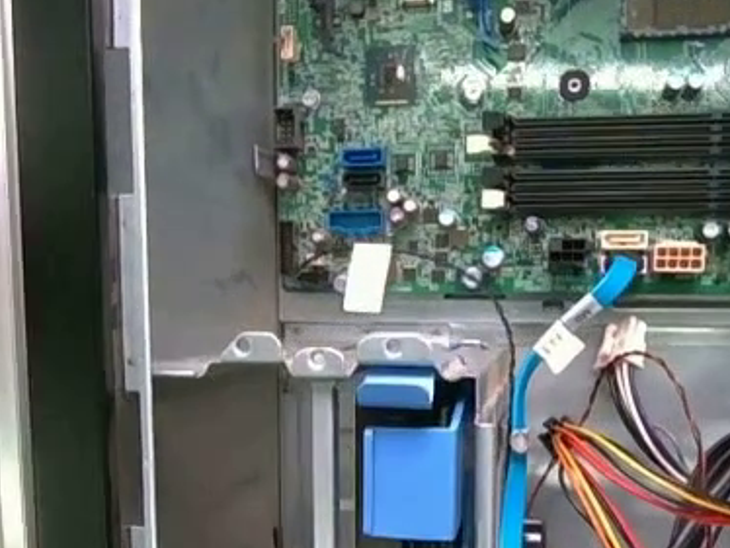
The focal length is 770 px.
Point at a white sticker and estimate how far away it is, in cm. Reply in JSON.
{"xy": [371, 258], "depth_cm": 25.9}
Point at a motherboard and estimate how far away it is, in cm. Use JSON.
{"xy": [531, 92], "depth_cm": 29.9}
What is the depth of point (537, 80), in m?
0.299
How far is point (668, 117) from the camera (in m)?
0.288
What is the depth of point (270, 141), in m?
0.312
